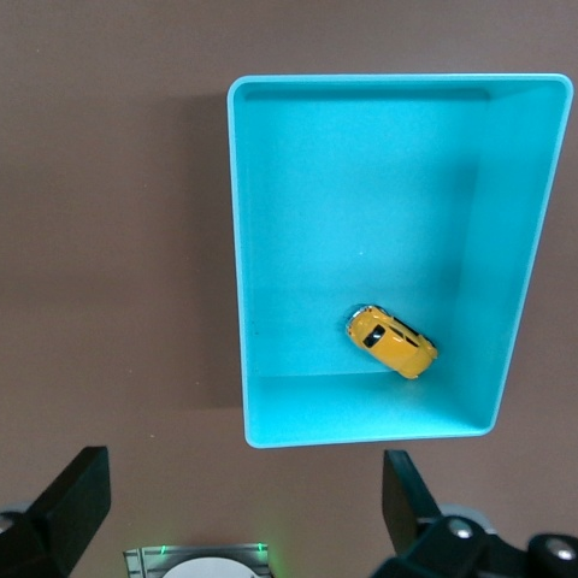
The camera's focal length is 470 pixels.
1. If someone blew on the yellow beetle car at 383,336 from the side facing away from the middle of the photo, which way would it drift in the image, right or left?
Left.
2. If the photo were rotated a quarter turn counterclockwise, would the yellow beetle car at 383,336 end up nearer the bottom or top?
Top.
